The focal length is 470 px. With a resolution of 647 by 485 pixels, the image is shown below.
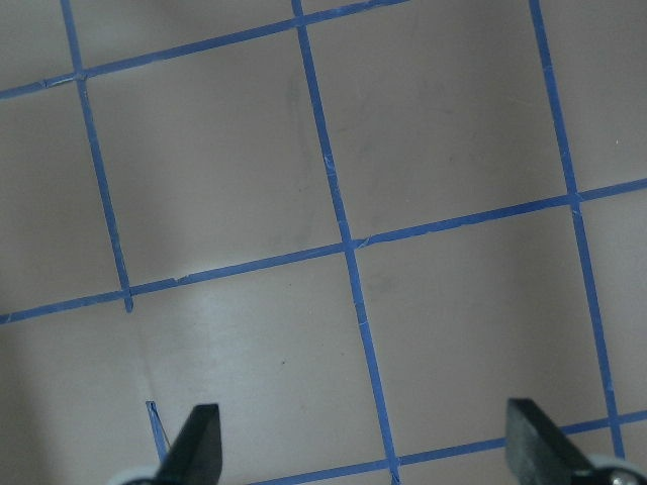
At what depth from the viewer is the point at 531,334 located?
1.630ft

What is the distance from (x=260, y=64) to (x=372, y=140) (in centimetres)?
14.3

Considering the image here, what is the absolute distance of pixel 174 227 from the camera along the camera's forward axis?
20.01 inches

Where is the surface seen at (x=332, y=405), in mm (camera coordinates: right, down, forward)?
(7, 177, 510)

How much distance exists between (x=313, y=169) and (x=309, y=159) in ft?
0.038

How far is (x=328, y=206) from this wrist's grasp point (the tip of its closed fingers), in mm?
353

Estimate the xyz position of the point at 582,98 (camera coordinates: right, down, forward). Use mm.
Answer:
(264, -148, 482)

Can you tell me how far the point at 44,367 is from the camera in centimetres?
52.3

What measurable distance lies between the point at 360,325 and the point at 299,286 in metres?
0.078

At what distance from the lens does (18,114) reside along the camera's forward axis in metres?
0.510

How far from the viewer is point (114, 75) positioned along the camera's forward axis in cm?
50.3

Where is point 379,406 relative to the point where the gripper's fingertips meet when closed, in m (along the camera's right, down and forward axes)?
(0.047, 0.120, 0.348)

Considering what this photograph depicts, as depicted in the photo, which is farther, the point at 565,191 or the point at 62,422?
the point at 62,422

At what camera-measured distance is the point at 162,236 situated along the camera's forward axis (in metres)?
0.509

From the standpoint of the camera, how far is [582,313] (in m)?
0.493

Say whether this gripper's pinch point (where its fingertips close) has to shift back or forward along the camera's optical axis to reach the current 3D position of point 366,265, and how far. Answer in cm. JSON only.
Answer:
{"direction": "forward", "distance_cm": 34.1}

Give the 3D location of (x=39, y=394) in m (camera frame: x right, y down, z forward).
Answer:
(-0.320, 0.171, 0.525)

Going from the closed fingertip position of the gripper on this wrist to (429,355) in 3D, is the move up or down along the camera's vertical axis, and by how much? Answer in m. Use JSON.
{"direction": "down", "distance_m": 0.063}

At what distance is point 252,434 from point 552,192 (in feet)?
1.354

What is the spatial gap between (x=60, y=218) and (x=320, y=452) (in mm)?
383

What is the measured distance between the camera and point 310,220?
50.1 cm

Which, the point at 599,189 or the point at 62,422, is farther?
the point at 62,422

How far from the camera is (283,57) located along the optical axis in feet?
1.621

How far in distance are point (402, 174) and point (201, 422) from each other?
40.1 centimetres
